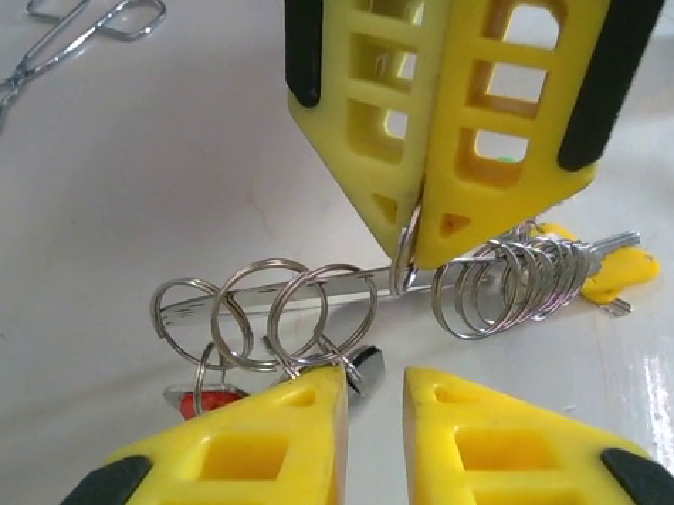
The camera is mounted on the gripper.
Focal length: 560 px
The gap from the gripper tips to the silver forceps at (21,73) is around thirty-seven centimetres.
